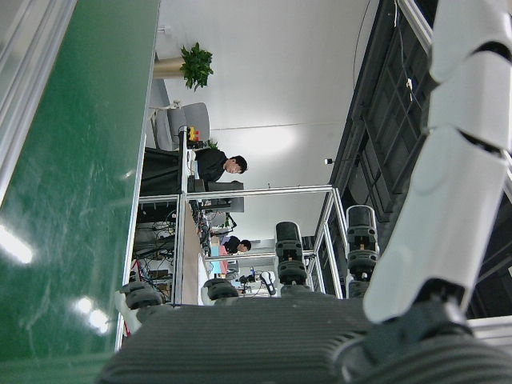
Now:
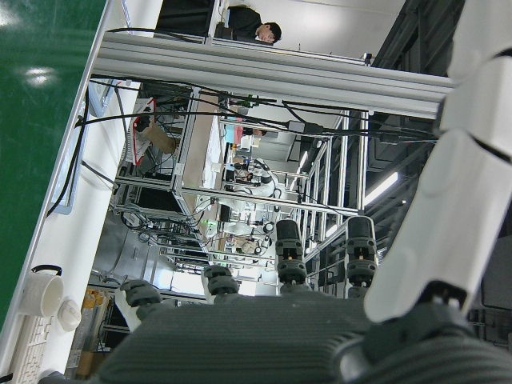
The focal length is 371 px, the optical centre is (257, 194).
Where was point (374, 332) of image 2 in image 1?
on the gripper
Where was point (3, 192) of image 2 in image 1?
out of view
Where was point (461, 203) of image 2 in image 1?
moved
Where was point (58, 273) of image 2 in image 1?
out of view
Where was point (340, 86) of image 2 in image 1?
hidden
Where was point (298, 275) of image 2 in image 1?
on the gripper
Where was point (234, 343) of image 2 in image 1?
on the gripper
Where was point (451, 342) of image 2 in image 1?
on the gripper
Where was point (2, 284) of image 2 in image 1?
out of view
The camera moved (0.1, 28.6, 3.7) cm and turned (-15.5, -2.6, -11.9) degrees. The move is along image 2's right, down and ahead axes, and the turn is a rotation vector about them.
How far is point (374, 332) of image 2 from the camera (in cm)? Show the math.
Same point in image 1: it moves with the camera, so can't triangulate
Depth by eye ~ 8.6 cm
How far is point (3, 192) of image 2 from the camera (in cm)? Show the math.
Same point in image 1: out of view, so can't triangulate
Depth by eye ~ 28.1 cm
